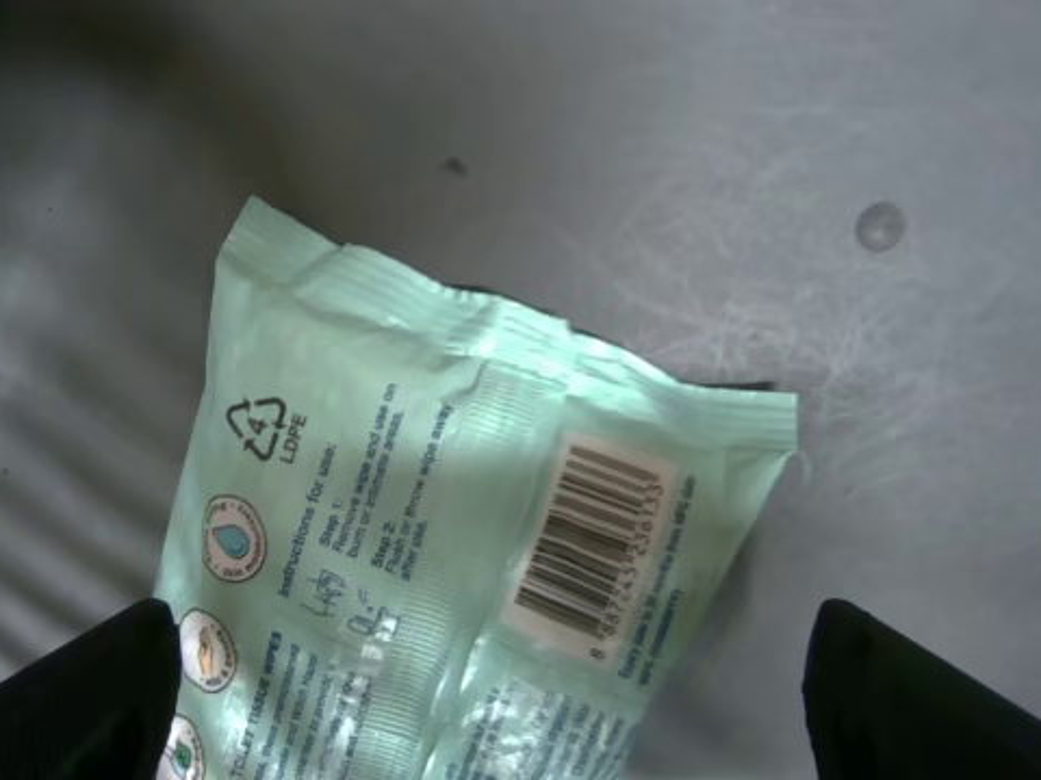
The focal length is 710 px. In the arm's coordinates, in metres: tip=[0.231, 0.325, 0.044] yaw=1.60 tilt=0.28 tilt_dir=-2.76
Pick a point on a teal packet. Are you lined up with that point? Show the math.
Teal packet: pixel (419, 573)
Spot straight below the gripper: (481, 612)
Gap right in the picture ≈ -0.010 m
Gap up in the picture ≈ 0.006 m
Picture right, in the arm's axes = (cos(yaw), sin(yaw)) = (cos(1.60), sin(1.60)) = (-0.029, 1.000)
Picture up, in the arm's axes = (-sin(yaw), cos(yaw)) = (-1.000, -0.029)
Move = gap right × picture right + gap up × picture up = -0.010 × (-0.029, 1.000) + 0.006 × (-1.000, -0.029) = (-0.006, -0.010) m
New position = tip + move = (0.231, 0.325) + (-0.006, -0.010) = (0.225, 0.315) m
Distance to move = √((-0.006)² + (-0.010)²) = 0.012 m
Lined up (within 0.02 m)? 0.012 < 0.02, so yes
